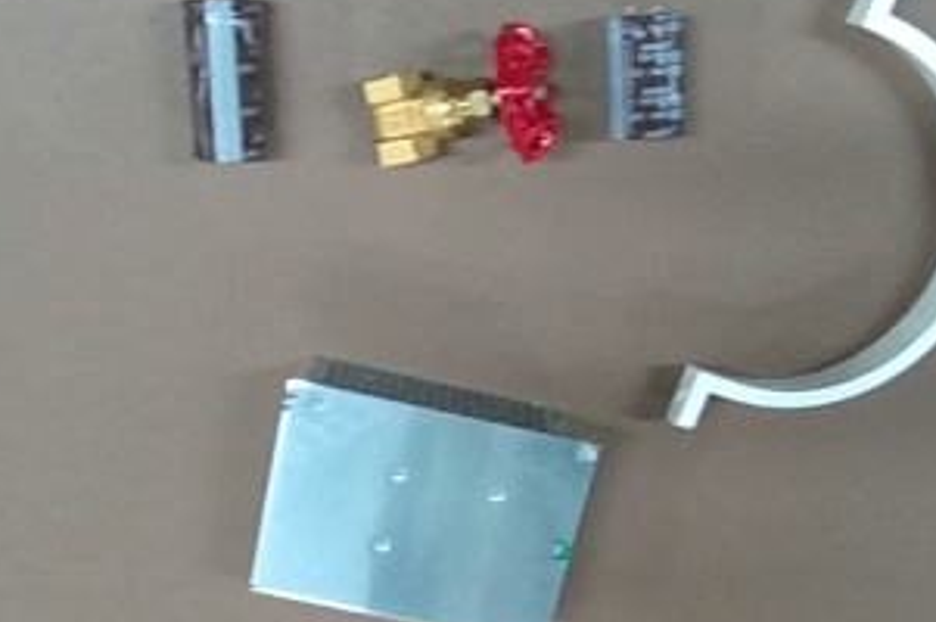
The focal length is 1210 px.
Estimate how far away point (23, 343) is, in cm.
51.9
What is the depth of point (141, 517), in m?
0.545
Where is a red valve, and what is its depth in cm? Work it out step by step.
Position in the image: (527, 113)
Edges: (513, 22), (537, 160)
Size in pixels = sqrt((537 - 513)^2 + (160 - 22)^2) = 140 px
Actual size: about 5.1 cm
Depth = focal length * actual size / size in pixels = 1210 * 5.1 / 140 = 44.1 cm
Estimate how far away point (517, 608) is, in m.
0.516
